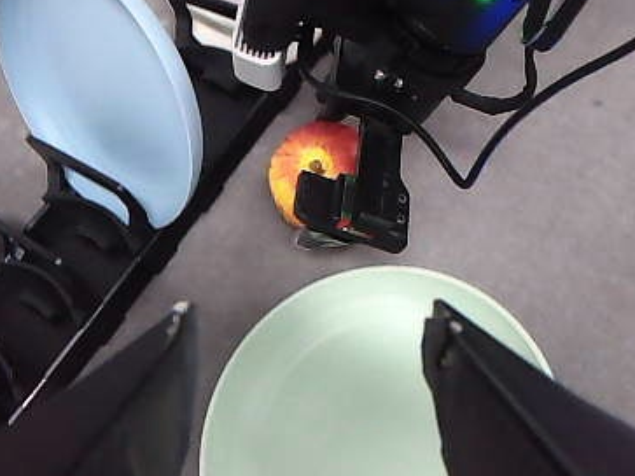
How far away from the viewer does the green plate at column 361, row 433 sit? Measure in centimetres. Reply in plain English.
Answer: Looks like 47.1 centimetres.
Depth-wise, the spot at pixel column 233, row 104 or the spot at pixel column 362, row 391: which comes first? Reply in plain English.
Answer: The spot at pixel column 362, row 391, it seems.
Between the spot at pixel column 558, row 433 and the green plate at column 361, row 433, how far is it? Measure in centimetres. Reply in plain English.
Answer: Looks like 39.1 centimetres.
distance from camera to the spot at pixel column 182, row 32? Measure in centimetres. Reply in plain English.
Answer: It's about 63.3 centimetres away.
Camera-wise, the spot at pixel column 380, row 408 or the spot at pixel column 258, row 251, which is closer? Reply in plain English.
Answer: The spot at pixel column 380, row 408 is closest.
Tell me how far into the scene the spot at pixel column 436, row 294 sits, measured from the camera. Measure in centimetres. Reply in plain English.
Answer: About 49.3 centimetres.
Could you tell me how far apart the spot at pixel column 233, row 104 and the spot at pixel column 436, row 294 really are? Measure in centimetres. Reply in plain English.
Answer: 22.7 centimetres or so.
